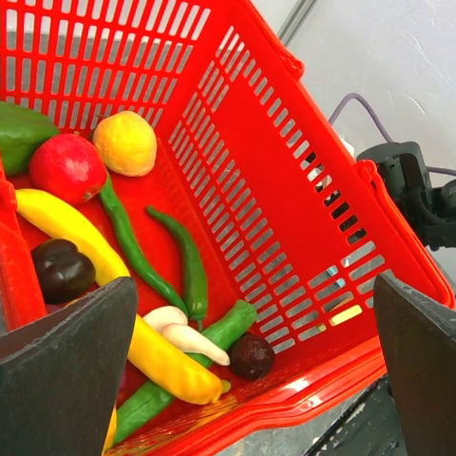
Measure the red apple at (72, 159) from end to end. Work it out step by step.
Actual span ≈ 6.8 cm
Edges: (56, 196), (83, 138)
Apparent span = √((83 - 56)² + (196 - 138)²) = 64 px
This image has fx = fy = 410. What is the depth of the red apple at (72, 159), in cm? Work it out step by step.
Distance from the camera = focal length · actual span / apparent span = 410 · 6.8 / 64 = 43.6 cm
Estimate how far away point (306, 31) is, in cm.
97.6
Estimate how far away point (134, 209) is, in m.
0.520
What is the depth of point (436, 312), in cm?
10.2
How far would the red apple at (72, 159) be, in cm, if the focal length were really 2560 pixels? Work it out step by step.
Distance from the camera = focal length · actual span / apparent span = 2560 · 6.8 / 64 = 272.0 cm
